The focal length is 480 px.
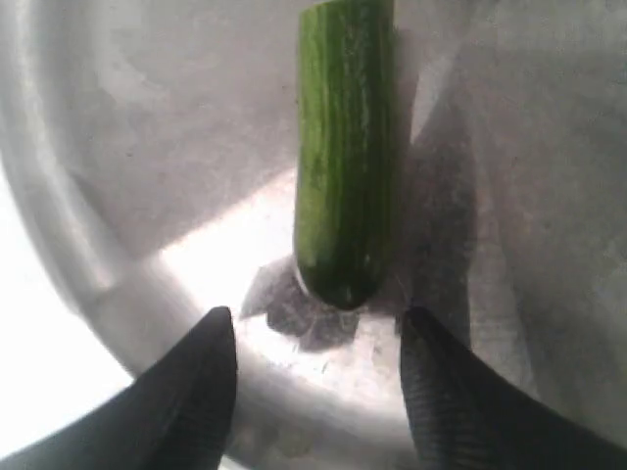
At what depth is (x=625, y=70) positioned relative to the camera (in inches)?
4.55

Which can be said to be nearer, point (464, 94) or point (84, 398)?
point (464, 94)

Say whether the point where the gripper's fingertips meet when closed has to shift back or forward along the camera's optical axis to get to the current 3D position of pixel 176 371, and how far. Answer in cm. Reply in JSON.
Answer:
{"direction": "back", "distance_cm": 3.4}

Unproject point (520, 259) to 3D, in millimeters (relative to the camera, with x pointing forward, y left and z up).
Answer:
(125, -54, -12)

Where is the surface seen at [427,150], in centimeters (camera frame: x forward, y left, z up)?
(12.7, -3.0, 1.7)

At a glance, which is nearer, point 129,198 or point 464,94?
point 464,94

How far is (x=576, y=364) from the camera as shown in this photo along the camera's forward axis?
0.12 m

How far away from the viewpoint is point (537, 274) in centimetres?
12.4

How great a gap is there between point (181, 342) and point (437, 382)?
0.05 meters

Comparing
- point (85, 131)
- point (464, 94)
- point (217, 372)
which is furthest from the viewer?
point (85, 131)

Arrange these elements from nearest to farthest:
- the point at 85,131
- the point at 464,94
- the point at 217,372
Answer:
the point at 217,372 < the point at 464,94 < the point at 85,131

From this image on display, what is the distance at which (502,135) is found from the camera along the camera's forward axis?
0.404 feet

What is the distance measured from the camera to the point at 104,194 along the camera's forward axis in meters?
0.15

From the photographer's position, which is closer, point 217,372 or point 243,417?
point 217,372

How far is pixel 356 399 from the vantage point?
0.449 ft

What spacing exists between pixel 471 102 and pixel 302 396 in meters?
0.09

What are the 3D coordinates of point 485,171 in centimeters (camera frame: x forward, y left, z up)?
(12.5, -4.5, 1.1)

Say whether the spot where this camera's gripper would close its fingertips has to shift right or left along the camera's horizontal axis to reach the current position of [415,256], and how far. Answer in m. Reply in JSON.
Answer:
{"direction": "right", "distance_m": 0.026}

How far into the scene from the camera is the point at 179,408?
0.08 meters

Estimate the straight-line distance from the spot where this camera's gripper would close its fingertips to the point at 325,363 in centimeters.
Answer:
2.2

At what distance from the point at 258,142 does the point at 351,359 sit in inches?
2.64

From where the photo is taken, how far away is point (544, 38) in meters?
0.12

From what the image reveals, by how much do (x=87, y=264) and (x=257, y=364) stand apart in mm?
58

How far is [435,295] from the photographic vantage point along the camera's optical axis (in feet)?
0.43

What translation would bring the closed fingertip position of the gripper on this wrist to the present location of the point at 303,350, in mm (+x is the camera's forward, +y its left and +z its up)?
(20, 4, -8)

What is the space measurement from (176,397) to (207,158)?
0.08 meters

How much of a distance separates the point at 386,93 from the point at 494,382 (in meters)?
0.07
